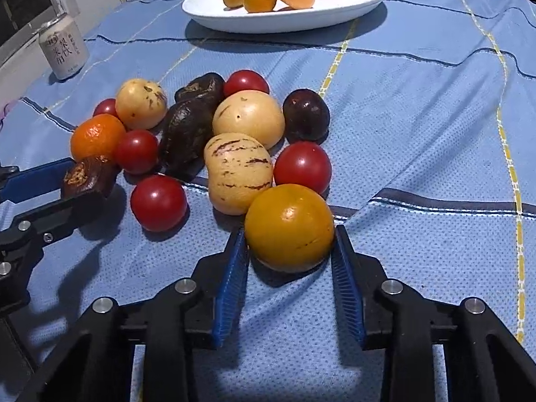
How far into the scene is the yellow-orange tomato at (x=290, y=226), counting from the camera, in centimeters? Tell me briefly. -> From the viewpoint of this photo, the yellow-orange tomato at (x=290, y=226) is 10.4 centimeters away.
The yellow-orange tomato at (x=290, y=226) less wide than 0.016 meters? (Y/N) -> N.
